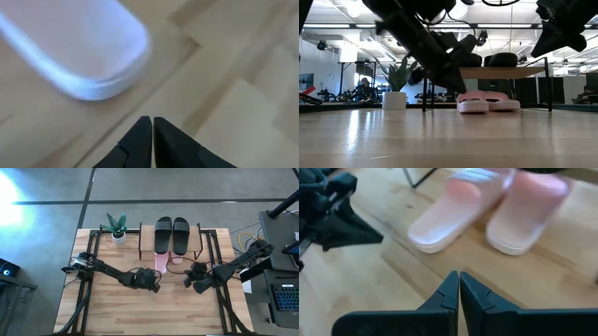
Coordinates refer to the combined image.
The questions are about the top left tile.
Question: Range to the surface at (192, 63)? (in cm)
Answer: 22.9 cm.

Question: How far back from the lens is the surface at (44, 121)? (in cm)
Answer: 16.0 cm.

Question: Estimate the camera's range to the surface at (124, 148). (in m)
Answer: 0.071 m.

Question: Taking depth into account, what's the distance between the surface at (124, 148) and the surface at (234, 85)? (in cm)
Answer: 18.3 cm.

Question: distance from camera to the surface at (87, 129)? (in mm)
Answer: 166 mm.

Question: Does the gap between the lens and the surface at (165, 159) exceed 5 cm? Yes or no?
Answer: Yes.

